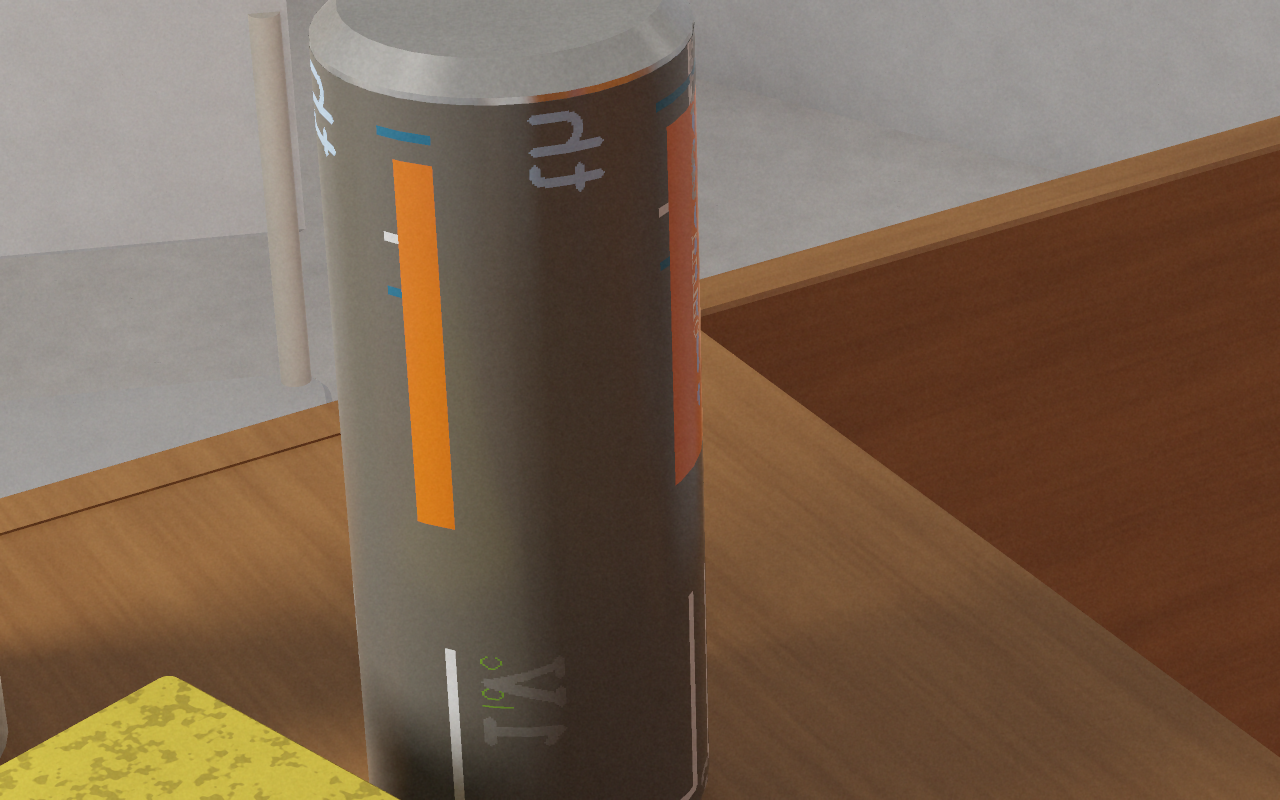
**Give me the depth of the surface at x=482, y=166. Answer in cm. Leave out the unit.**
42

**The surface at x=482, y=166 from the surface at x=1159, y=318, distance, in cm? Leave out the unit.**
32

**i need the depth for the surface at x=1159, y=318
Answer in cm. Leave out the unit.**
72

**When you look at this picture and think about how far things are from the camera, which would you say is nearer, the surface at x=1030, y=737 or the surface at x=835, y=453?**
surface at x=1030, y=737

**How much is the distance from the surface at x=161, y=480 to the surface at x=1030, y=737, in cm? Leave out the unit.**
18

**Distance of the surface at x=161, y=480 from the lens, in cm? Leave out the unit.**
59

